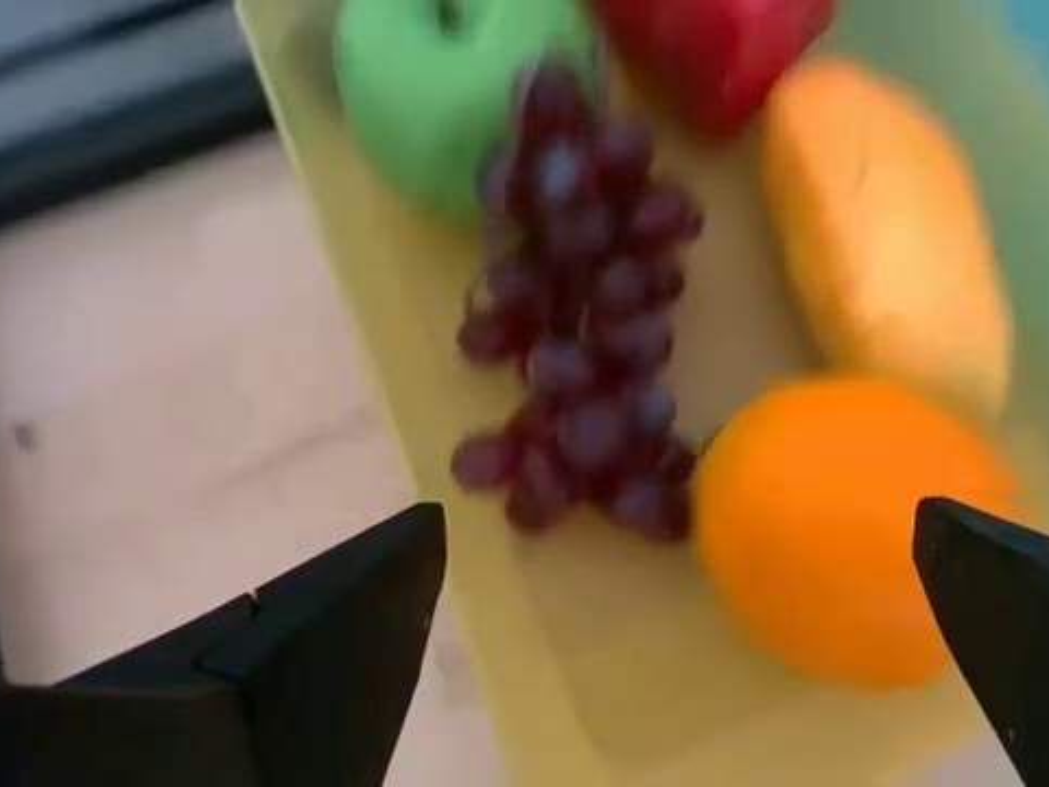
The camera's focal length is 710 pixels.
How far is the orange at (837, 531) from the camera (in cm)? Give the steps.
True size ≈ 6.7 cm
Edges: (780, 658), (903, 387)
Apparent size = sqrt((903 - 780)^2 + (658 - 387)^2) = 298 px
Distance from the camera = focal length * true size / apparent size = 710 * 6.7 / 298 = 16.0 cm
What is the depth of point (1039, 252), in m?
0.24
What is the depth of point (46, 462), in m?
0.22
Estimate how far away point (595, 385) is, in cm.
17.1
